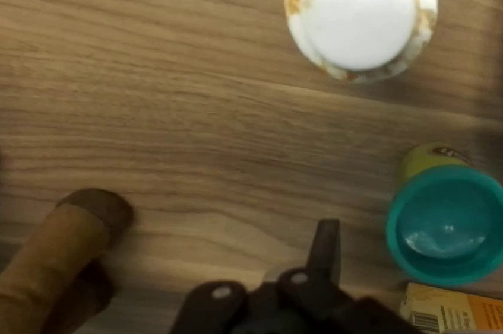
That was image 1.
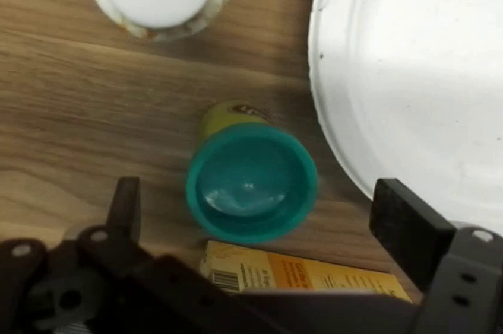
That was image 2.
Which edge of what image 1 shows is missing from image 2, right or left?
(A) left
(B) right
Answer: (A) left
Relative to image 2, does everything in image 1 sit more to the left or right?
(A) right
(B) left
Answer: (A) right
